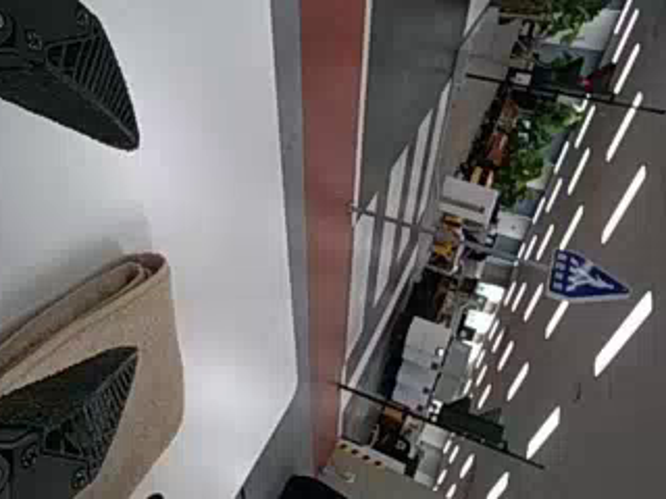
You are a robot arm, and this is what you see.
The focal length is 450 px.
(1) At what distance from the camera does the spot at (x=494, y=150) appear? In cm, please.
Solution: 914 cm.
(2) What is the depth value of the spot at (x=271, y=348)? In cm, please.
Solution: 69 cm.
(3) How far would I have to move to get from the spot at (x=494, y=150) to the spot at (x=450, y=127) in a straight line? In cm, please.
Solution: 292 cm.
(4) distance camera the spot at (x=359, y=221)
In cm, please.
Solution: 393 cm.
